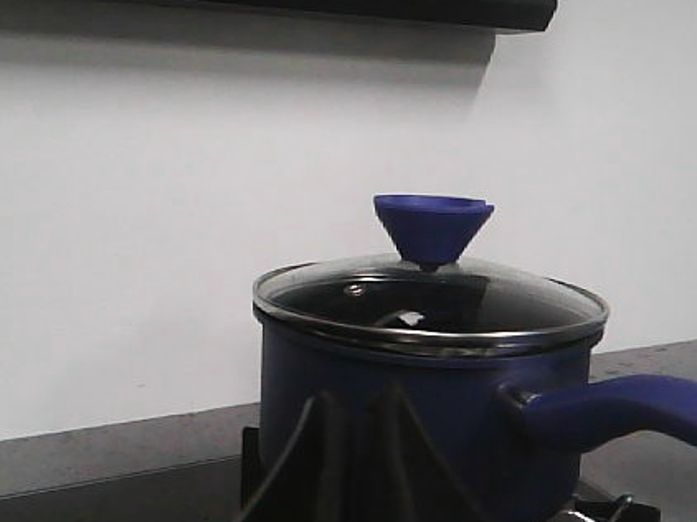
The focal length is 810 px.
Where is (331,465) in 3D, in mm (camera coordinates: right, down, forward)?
(-2, 22, 90)

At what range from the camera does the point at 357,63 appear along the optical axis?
2.053 feet

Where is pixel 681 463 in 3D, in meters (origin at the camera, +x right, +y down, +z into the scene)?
(0.233, 0.141, 0.580)

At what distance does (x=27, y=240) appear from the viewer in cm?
55.4

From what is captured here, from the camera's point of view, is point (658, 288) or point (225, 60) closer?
point (225, 60)

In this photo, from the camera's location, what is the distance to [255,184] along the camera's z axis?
612 mm

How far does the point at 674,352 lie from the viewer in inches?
31.86

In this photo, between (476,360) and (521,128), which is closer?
(476,360)

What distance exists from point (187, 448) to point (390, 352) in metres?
0.288

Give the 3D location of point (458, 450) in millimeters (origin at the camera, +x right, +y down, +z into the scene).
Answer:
(44, 75, 329)

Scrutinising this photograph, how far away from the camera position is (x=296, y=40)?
1.969 ft

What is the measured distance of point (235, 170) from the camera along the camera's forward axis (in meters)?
0.603

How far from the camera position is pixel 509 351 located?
12.63 inches

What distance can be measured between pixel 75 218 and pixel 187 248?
8.2cm

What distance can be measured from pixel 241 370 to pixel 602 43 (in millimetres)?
434

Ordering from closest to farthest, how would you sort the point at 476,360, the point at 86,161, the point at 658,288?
1. the point at 476,360
2. the point at 86,161
3. the point at 658,288

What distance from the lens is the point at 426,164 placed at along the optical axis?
0.676 meters

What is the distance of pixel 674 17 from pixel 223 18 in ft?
1.472

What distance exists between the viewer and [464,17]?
593 mm

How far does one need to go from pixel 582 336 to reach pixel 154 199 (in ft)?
1.138

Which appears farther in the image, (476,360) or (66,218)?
(66,218)

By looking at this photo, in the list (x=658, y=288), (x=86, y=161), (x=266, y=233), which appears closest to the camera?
(x=86, y=161)

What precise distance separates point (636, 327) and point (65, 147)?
0.580 meters
